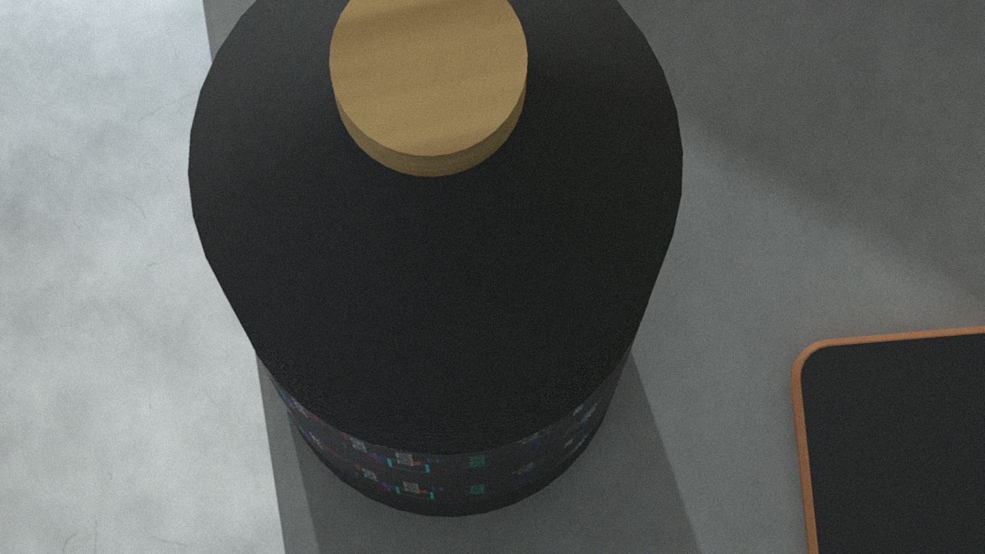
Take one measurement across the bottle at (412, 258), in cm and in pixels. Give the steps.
Actual size ≈ 8.0 cm
Edge pixels: (206, 258), (663, 258)
Size in pixels = 663 − 206 = 457 px
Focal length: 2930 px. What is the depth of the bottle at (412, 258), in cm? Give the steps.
Depth = focal length × actual size ÷ size in pixels = 2930 × 8.0 ÷ 457 = 51.3 cm
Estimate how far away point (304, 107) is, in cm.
47.7
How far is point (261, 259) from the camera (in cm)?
50.1
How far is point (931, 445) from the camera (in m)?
0.738
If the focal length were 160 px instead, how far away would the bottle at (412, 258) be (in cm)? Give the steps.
Depth = focal length × actual size ÷ size in pixels = 160 × 8.0 ÷ 457 = 2.8 cm
